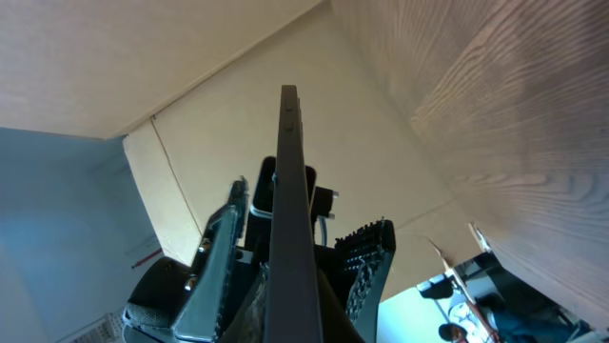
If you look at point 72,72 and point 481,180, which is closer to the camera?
point 481,180

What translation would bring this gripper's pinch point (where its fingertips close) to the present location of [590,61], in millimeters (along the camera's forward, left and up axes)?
(101, -184, 104)

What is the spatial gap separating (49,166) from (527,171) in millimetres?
2867

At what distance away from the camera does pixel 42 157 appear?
2242 mm

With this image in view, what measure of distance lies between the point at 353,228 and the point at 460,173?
0.37m

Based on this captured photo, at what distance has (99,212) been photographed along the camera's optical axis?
2.48 m

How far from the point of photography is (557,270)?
43.0cm

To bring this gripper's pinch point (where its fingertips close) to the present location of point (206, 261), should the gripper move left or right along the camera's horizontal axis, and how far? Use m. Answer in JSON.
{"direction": "left", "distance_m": 0.049}

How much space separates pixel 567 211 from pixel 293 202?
14.33 inches

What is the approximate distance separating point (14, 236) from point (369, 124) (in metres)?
2.42

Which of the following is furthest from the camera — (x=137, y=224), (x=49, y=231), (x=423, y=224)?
(x=137, y=224)

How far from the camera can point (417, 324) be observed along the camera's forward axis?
3.13 metres

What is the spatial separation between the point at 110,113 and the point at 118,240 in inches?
85.52

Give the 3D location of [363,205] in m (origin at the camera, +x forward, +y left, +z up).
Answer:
(0.851, -0.172, -0.097)

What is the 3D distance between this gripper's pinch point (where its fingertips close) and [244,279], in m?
0.11

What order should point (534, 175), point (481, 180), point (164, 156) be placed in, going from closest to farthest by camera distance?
point (534, 175) < point (481, 180) < point (164, 156)

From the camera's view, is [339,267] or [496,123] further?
[496,123]

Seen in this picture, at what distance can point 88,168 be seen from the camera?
8.173 ft

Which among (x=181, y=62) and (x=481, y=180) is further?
(x=181, y=62)

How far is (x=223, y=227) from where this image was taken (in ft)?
0.51

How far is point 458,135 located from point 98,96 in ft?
2.44

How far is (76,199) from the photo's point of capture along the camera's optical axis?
7.767ft

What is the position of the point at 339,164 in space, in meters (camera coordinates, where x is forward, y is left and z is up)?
(0.855, -0.104, 0.016)

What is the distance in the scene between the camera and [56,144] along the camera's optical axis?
233.7cm

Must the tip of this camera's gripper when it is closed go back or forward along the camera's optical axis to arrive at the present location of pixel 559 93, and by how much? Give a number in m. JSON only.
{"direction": "forward", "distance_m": 0.138}

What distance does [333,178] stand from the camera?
0.86 meters

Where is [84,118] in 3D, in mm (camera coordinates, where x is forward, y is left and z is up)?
(742, 528, 125)
